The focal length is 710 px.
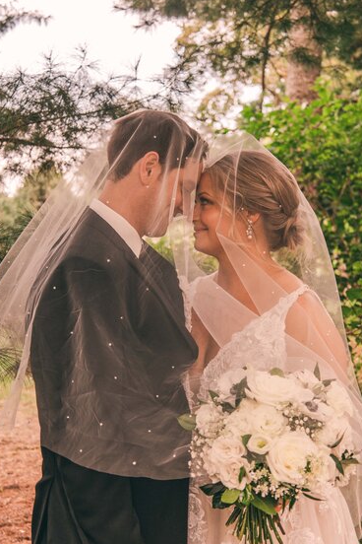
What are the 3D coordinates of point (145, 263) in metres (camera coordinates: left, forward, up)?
(0.13, 2.55, 0.03)

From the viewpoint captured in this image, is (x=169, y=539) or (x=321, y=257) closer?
(x=169, y=539)

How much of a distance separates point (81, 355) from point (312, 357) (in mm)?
969

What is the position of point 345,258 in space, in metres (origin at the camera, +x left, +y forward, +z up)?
(-1.53, 6.53, 0.12)

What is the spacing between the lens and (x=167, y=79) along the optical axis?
4.09 m

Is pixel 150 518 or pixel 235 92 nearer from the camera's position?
pixel 150 518

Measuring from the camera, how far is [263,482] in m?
2.34

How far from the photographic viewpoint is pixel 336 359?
289 centimetres

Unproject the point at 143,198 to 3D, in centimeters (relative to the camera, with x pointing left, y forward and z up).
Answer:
(14, 260, 27)

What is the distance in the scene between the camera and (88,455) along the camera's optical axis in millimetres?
2300

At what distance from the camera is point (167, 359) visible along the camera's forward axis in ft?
8.13

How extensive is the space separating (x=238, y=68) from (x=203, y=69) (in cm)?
143

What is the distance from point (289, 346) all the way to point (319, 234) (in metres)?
0.63

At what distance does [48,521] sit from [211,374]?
83cm

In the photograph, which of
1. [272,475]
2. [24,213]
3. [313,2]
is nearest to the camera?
[272,475]

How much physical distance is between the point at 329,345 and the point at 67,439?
1.13 m

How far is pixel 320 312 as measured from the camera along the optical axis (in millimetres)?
2927

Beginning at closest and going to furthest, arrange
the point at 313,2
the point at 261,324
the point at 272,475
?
the point at 272,475
the point at 261,324
the point at 313,2

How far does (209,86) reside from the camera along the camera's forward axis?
4.52 m

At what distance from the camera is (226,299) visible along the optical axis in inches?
116

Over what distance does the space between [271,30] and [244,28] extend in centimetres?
24

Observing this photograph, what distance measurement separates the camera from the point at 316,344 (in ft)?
9.26

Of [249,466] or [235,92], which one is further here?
[235,92]
